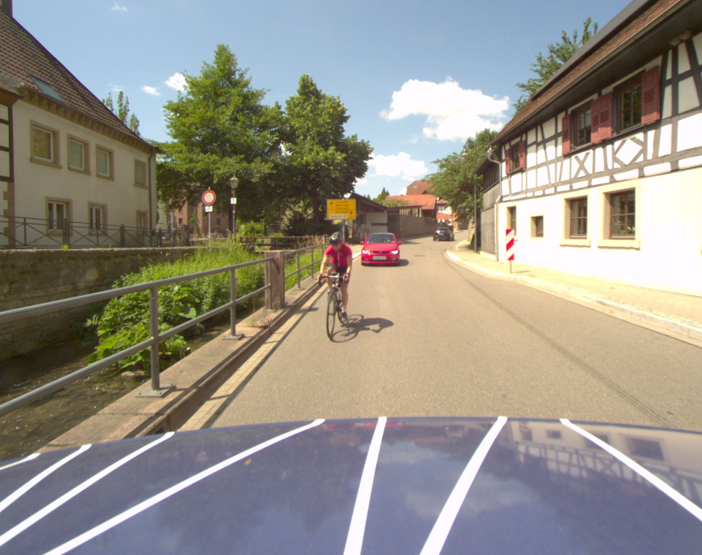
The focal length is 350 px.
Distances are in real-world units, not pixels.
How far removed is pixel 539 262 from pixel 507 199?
3963mm

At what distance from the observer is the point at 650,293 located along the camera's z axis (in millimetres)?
7127

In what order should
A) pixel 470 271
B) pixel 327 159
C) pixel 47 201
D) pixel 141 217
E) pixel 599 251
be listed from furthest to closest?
pixel 327 159 → pixel 141 217 → pixel 47 201 → pixel 470 271 → pixel 599 251

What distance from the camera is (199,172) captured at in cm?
2212

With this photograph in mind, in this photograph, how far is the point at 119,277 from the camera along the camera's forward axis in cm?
914

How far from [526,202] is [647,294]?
250 inches

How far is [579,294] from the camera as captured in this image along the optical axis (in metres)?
7.79

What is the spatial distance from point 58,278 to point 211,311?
303 centimetres

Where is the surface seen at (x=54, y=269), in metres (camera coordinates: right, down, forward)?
(-5.62, -0.21, 7.42)

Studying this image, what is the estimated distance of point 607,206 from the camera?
8.30m

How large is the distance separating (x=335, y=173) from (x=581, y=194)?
65.7 feet

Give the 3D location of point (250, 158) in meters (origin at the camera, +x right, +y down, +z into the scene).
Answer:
(-7.16, -8.75, 25.86)

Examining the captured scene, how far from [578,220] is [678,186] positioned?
3.69 meters

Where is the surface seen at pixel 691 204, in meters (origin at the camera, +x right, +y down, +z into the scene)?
(6.51, -1.38, 6.05)

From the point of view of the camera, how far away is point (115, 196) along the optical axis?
19.5 m

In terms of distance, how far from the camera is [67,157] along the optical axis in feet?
52.8

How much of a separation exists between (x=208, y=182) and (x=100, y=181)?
19.0 feet

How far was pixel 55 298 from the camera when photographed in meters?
7.50

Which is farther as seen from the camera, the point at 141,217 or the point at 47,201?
the point at 141,217

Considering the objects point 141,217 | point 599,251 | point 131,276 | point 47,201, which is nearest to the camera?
point 599,251

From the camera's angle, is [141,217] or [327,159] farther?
[327,159]

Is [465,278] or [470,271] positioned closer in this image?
[465,278]

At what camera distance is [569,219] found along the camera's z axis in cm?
990
